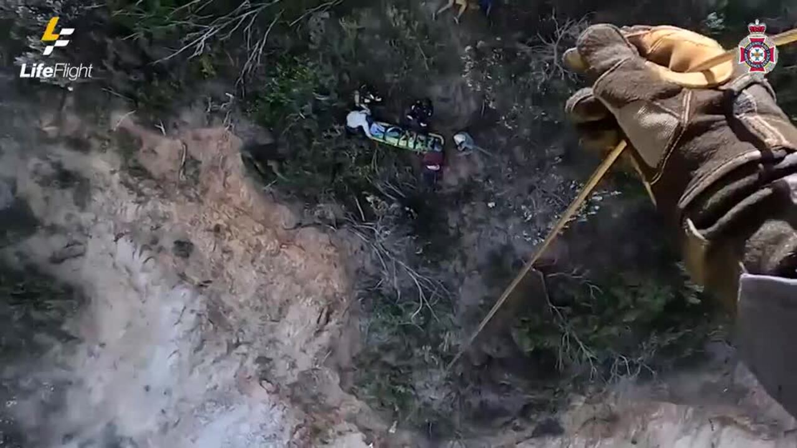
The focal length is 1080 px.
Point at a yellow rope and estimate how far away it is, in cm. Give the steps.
Position in the image: (548, 241)
Edge pixels: (446, 371), (624, 140)
Size in pixels = sqrt((624 - 446)^2 + (371 - 140)^2) = 292 px
Real size: about 120.0 cm
Distance = focal length * real size / size in pixels = 1080 * 120.0 / 292 = 443.8 cm
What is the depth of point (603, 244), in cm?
697.5
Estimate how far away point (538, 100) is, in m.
6.965
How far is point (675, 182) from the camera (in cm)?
399.7
